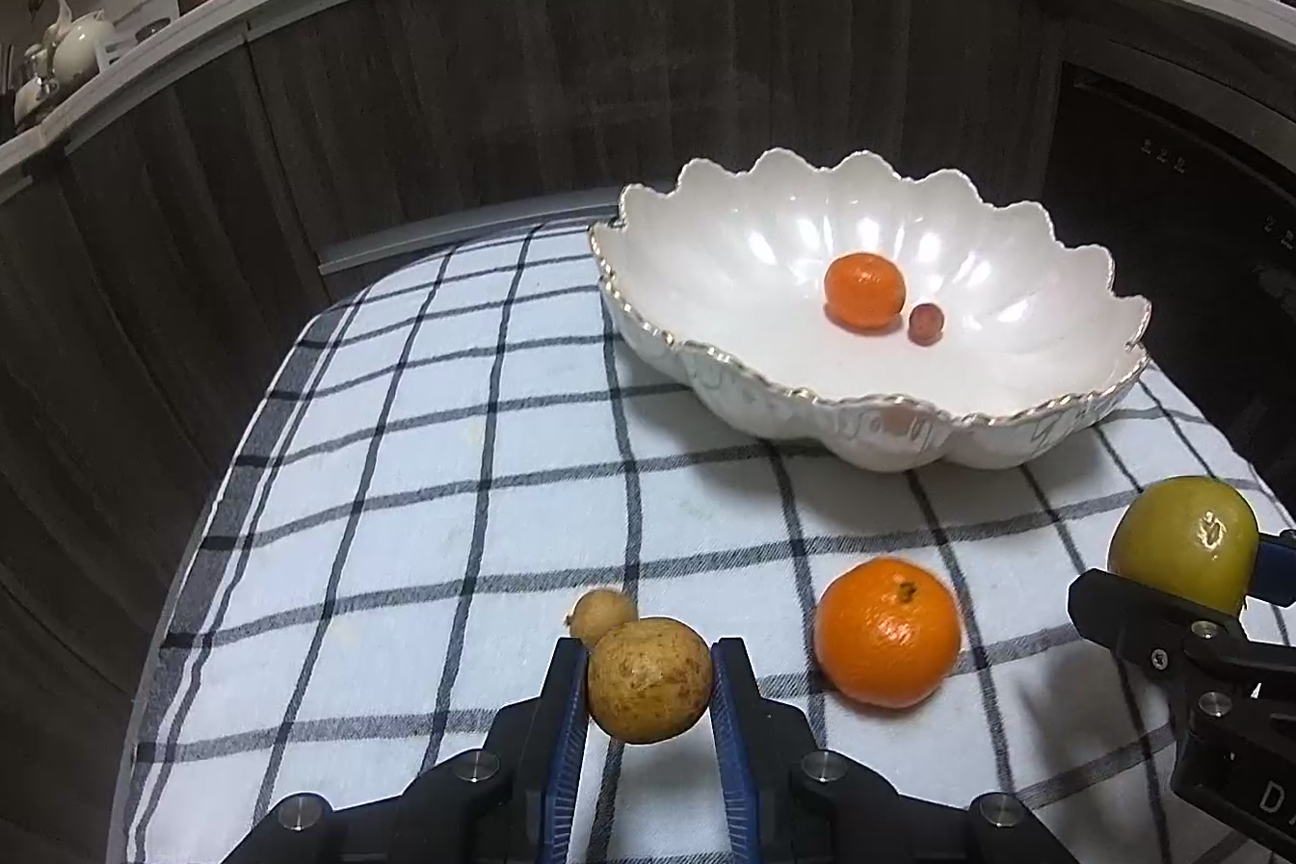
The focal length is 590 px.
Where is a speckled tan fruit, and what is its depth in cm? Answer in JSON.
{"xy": [649, 681], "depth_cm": 10.6}
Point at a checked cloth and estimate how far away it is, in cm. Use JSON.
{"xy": [425, 525], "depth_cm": 23.5}
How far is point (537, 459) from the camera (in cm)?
25.7
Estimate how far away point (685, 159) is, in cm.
62.0
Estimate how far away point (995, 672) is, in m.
0.169
